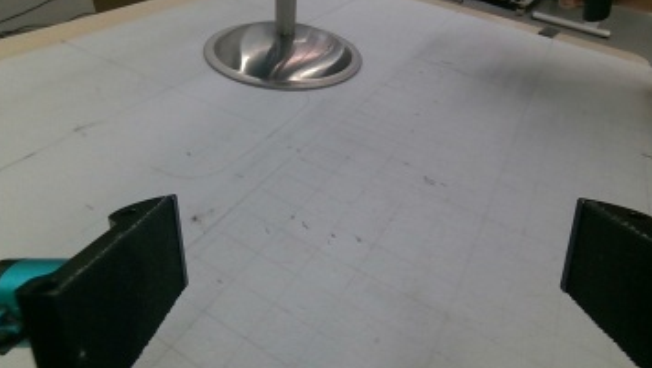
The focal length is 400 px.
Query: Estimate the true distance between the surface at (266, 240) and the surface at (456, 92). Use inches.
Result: About 10.4 in apart.
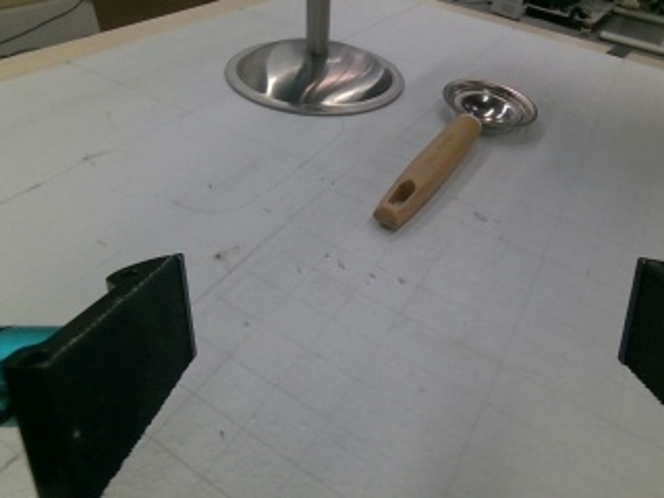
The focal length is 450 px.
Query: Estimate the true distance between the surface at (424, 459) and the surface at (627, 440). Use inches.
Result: About 3.2 in apart.
